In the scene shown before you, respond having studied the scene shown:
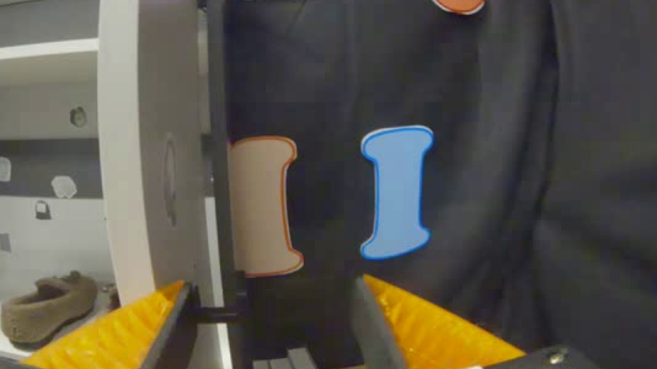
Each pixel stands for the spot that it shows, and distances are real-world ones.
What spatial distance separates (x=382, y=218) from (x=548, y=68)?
1.731 feet

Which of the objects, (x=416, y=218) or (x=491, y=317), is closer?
(x=416, y=218)

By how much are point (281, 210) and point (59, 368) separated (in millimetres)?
624

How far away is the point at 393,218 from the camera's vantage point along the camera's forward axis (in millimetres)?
755

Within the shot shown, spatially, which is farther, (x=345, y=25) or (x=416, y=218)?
(x=416, y=218)

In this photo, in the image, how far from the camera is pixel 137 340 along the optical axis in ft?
0.33

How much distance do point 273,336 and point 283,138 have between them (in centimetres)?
46.7

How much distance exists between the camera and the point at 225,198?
34.9 centimetres

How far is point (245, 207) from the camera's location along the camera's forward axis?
2.233 feet

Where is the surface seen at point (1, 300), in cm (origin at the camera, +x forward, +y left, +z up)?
(49.7, 55.3, -27.2)

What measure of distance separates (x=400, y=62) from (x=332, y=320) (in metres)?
0.60

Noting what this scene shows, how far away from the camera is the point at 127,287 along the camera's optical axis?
0.417 feet

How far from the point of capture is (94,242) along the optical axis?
1.968 ft

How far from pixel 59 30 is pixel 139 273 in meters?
0.63

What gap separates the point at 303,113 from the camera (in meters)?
0.67

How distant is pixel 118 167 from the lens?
0.386 feet

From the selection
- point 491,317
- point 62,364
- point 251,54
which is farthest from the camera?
point 491,317

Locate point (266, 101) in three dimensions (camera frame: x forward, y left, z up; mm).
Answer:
(649, 105, 159)

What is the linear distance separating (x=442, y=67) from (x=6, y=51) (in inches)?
27.94

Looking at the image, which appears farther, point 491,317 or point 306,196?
point 491,317

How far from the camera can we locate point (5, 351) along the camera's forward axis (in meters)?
0.37

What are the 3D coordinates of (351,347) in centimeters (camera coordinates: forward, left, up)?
(82.2, -6.3, -41.7)

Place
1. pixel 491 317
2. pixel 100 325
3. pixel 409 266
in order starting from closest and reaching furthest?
pixel 100 325 → pixel 409 266 → pixel 491 317
